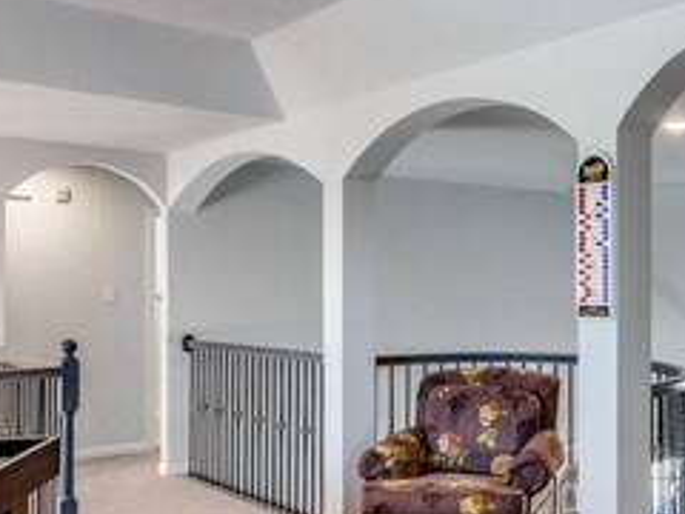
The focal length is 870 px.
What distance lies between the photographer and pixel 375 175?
504cm

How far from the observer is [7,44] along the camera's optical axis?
14.7 feet

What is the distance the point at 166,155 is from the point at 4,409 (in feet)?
6.85

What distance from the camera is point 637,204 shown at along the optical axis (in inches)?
130

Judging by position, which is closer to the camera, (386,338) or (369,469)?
(369,469)

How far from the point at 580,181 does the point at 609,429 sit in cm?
100

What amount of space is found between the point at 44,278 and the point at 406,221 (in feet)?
9.50

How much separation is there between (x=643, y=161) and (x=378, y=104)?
67.2 inches

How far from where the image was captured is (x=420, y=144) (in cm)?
627

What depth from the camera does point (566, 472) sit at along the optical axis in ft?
16.9

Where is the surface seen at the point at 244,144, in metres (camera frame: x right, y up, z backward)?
(-0.58, 0.73, -5.90)

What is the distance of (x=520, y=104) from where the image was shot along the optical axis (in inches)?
149

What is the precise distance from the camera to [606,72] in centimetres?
332

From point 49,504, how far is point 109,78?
2.31 m

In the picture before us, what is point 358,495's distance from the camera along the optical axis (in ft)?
15.8

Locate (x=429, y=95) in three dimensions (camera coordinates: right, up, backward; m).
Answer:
(0.44, 0.79, -4.26)

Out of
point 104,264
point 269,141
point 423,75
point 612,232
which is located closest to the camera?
point 612,232

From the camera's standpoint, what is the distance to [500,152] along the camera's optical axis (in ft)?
21.1

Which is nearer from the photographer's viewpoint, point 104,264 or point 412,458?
point 412,458

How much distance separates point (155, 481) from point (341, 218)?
2761mm

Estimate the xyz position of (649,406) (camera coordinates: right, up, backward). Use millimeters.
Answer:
(1234, -607, -3315)

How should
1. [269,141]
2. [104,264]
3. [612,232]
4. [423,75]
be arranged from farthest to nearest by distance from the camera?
[104,264] > [269,141] > [423,75] > [612,232]

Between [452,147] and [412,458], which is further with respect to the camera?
[452,147]
